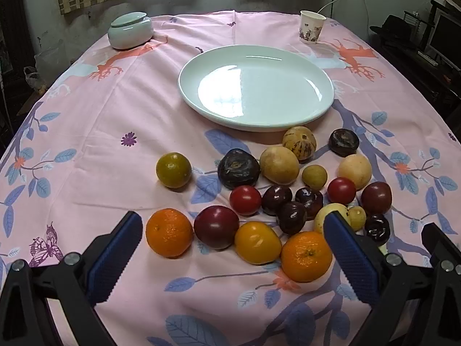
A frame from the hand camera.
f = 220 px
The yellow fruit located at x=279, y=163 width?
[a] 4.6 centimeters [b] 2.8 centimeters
a
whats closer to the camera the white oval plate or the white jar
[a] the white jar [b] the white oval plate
b
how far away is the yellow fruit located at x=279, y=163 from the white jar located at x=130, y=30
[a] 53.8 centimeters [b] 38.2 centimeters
a
